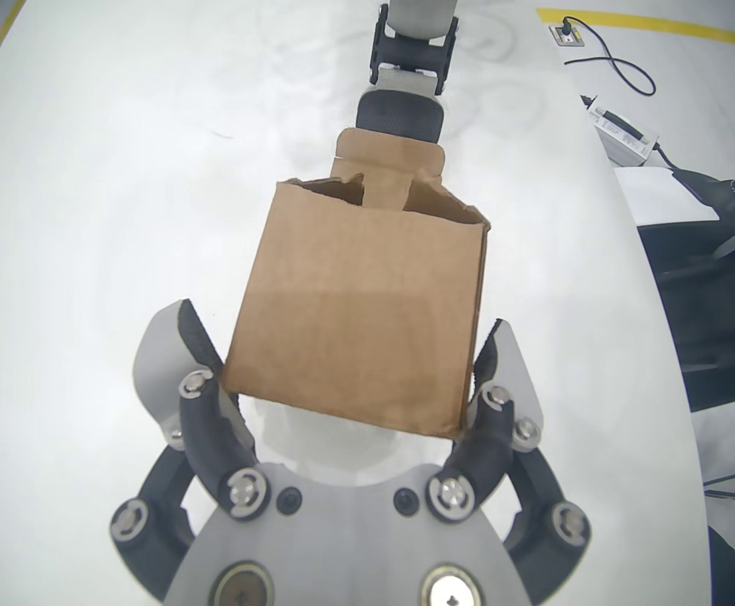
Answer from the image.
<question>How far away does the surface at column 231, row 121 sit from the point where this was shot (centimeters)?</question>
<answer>Approx. 21.1 centimeters</answer>
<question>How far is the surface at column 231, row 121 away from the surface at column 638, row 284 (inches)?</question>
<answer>Approx. 12.9 inches</answer>
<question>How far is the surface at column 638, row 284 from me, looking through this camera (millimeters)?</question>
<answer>Approx. 182 millimeters</answer>
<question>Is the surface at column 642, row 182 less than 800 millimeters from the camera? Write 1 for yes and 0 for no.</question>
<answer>1</answer>
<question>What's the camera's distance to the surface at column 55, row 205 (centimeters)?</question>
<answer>Approx. 19.6 centimeters</answer>
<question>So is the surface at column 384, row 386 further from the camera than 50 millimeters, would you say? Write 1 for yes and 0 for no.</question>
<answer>1</answer>
